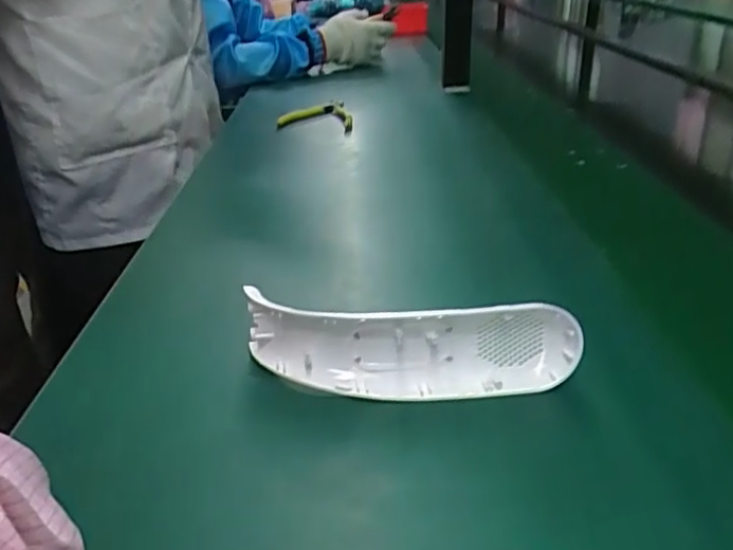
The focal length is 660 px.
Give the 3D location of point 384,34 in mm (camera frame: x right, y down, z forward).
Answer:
(38, -521, 1425)

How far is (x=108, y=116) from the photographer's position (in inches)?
32.27

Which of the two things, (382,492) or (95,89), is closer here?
(382,492)

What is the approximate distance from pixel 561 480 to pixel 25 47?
84.9 cm

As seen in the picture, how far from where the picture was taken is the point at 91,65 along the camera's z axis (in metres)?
0.833

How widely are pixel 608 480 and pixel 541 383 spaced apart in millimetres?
62

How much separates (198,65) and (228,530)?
810 mm

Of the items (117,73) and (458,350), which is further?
(117,73)

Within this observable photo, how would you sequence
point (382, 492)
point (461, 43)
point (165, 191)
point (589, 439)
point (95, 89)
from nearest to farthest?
point (382, 492)
point (589, 439)
point (95, 89)
point (165, 191)
point (461, 43)

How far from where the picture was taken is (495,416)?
0.363m

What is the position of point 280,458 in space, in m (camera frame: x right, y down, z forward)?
(-0.048, 0.102, 0.364)

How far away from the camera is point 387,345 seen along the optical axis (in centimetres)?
38.2

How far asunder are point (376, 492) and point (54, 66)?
0.760 metres

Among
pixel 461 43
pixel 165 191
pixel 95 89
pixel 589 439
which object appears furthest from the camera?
pixel 461 43

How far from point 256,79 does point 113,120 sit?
47.4 cm

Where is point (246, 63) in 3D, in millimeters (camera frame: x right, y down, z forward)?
(-220, -387, 1193)

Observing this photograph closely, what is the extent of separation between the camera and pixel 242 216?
2.179 feet

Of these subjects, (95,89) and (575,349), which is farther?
(95,89)

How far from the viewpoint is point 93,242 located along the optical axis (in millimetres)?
920

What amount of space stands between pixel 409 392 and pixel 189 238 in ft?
1.079

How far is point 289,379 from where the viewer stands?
38.7 centimetres

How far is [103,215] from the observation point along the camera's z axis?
89.5cm

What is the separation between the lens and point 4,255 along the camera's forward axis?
127.7 centimetres
